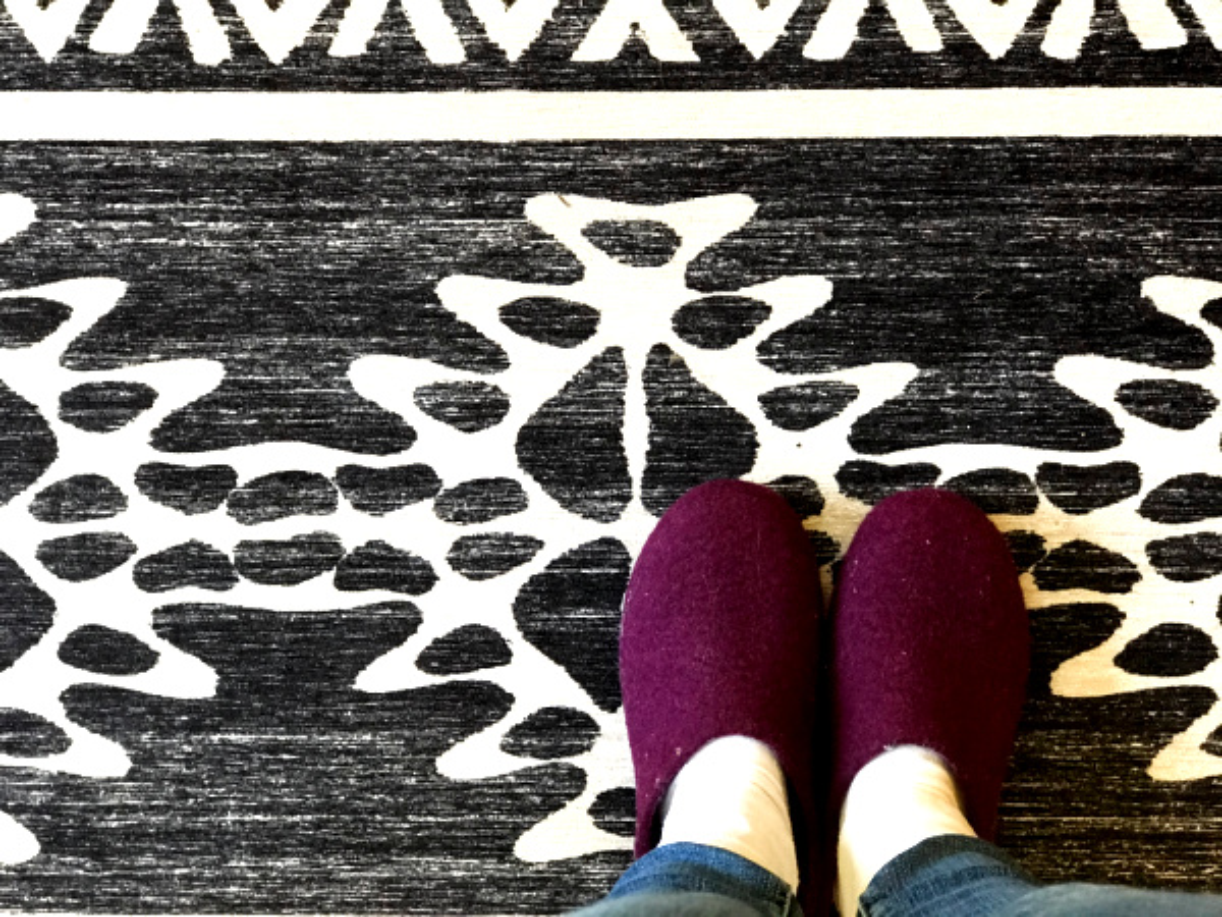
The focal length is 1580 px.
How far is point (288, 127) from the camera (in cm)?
84.2
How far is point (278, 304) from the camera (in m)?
0.843
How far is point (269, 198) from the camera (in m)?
0.842
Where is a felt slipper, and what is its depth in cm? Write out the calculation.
Location: (721, 644)
Edges: (726, 481), (799, 893)
Apparent size = sqrt((799 - 726)**2 + (893 - 481)**2) = 418 px
Physical size ~ 22.0 cm
Depth = focal length * physical size / apparent size = 1580 * 22.0 / 418 = 83.2 cm
